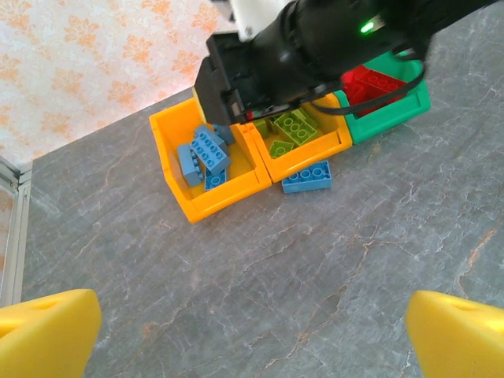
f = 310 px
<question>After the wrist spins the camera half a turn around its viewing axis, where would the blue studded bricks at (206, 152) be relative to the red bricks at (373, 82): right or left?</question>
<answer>Right.</answer>
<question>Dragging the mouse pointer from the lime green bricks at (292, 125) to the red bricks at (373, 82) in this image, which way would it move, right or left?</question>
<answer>Right.</answer>
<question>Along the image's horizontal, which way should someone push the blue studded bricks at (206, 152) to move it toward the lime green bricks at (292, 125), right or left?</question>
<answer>Right.</answer>
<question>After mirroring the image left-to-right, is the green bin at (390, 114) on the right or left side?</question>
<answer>Left.</answer>
